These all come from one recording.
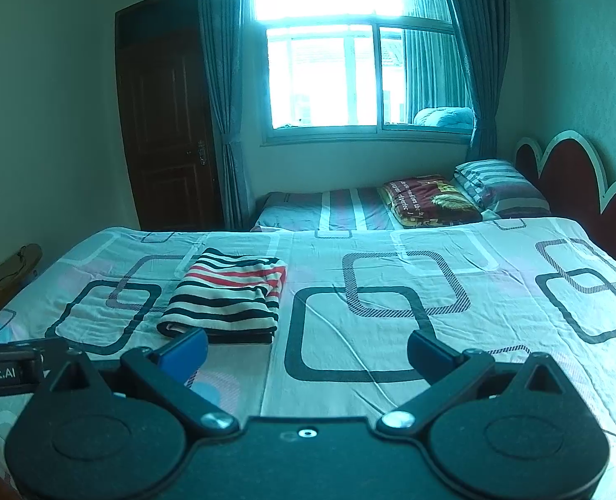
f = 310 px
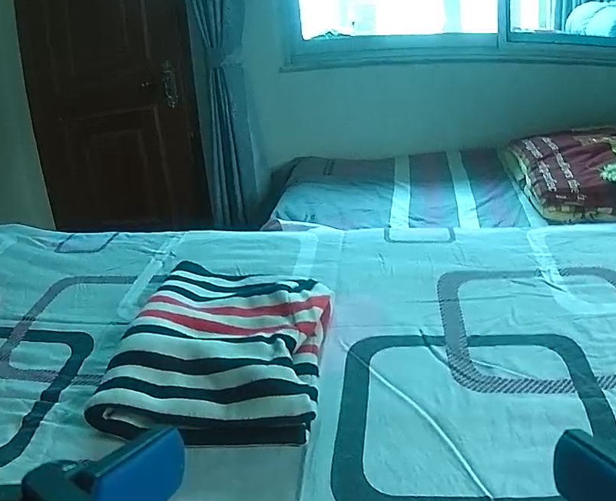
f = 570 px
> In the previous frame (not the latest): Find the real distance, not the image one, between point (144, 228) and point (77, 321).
around 7.2 feet
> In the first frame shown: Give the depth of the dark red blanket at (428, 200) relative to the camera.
around 5.4 feet
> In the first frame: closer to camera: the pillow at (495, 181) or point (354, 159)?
the pillow at (495, 181)
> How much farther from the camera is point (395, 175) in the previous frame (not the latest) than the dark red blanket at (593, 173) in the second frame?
2.1 feet
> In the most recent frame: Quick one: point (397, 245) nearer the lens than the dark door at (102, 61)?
yes
